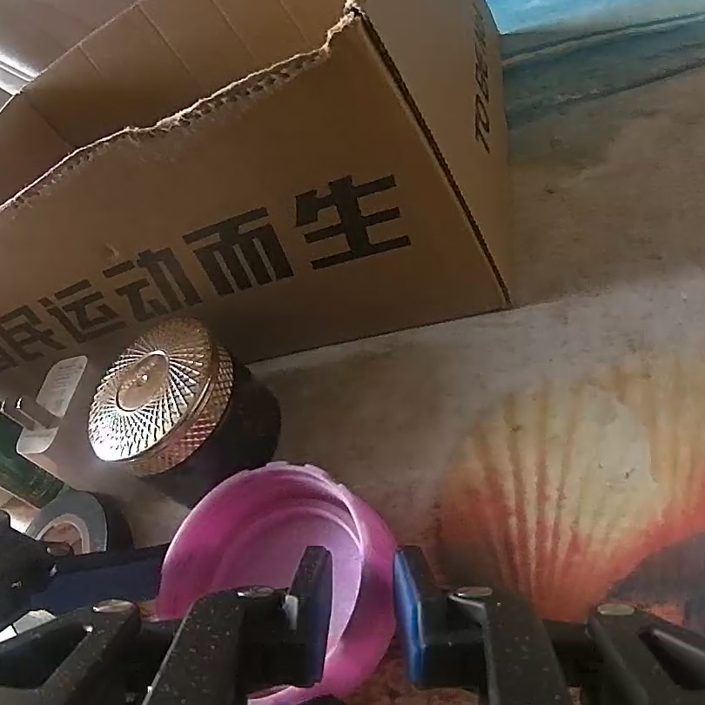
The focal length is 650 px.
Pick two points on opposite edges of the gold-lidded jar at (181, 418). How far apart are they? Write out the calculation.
True size ~ 5.1 cm
Endpoints: (129, 469), (239, 363)
Apparent size = sqrt((239 - 129)**2 + (469 - 363)**2) = 153 px
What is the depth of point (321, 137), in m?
0.159
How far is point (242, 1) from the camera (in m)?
0.320
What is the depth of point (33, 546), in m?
0.180
